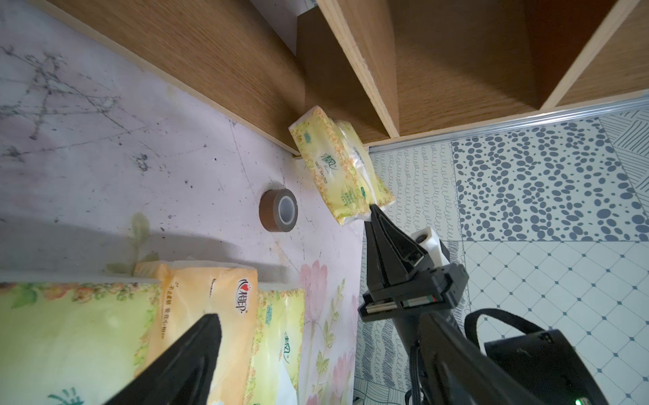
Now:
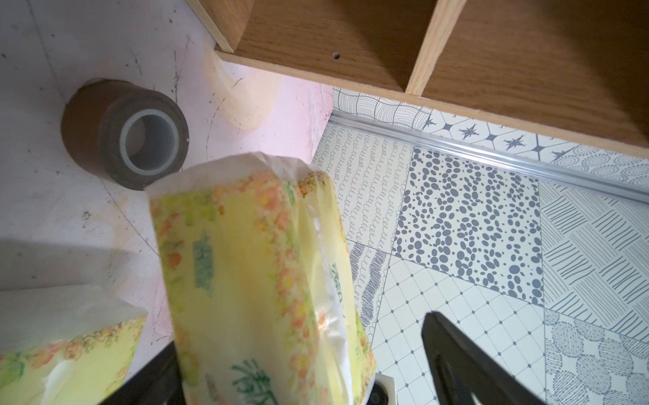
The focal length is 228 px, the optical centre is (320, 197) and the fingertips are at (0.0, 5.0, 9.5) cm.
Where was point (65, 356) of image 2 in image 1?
[287, 295]
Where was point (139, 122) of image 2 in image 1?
[282, 201]
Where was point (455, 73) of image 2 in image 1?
[413, 118]
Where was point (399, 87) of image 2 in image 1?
[387, 136]
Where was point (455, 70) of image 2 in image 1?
[412, 116]
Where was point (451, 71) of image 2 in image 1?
[410, 117]
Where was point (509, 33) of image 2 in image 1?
[434, 85]
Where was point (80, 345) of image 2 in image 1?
[289, 293]
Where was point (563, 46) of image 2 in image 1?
[466, 79]
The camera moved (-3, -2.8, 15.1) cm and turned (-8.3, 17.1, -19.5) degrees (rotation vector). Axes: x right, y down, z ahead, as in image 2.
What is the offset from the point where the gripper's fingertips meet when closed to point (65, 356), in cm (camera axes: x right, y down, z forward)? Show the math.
Match in image 1: (287, 295)
Lens distortion: small
Without the rotation = (287, 295) rotated by (8.3, -17.1, 19.5) degrees = (188, 238)
Shift in x = 188 - 65 = 123 px
Pixels from centre = 188 - 320 = -132 px
Depth = (focal length · move right - pixels from centre · move ahead) / shift = (228 · (-3) - (-132) · 15.1) / 123 = (-684 - (-1993.2)) / 123 = 1309.2 / 123 = 10.6 cm
Right of the camera ≈ -11.9 cm
Down from the camera ≈ 7.0 cm
Offset = (right, down, depth) - fingertips = (-11.9, 7.0, 10.6) - (0.0, 5.0, 9.5) = (-11.9, 2.0, 1.1) cm
Between the fingers? no
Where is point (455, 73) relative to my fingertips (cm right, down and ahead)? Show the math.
Match in image 1: (413, 118)
Lens distortion: small
Without the rotation = (413, 118) rotated by (8.3, -17.1, 19.5) degrees = (369, 112)
Shift in x = 369 - 455 = -86 px
Pixels from centre = 369 - 320 = 49 px
Depth = (focal length · move right - pixels from centre · move ahead) / shift = (228 · (-3) - 49 · 15.1) / (-86) = (-684 - 739.9) / (-86) = -1423.9 / (-86) = 16.6 cm
Right of the camera ≈ 9.9 cm
Down from the camera ≈ -8.5 cm
Offset = (right, down, depth) - fingertips = (9.9, -8.5, 16.6) - (0.0, 5.0, 9.5) = (9.9, -13.5, 7.1) cm
Between the fingers? no
